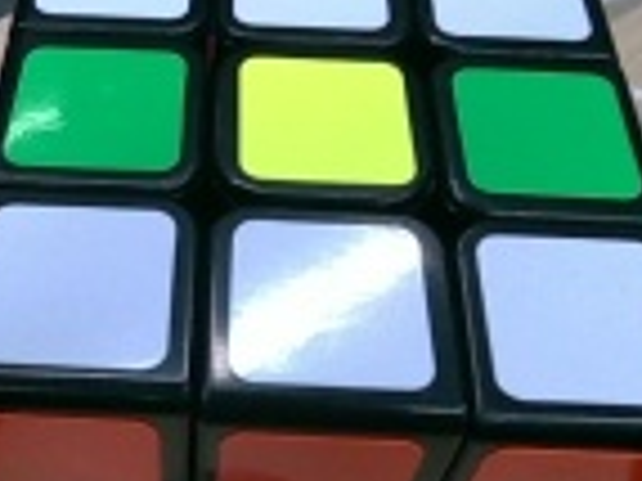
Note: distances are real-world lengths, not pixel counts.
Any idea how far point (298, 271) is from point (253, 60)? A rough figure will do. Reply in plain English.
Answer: approx 1in
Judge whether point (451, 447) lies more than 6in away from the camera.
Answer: no
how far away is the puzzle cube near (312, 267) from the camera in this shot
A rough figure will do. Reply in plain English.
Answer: Maybe 3in.
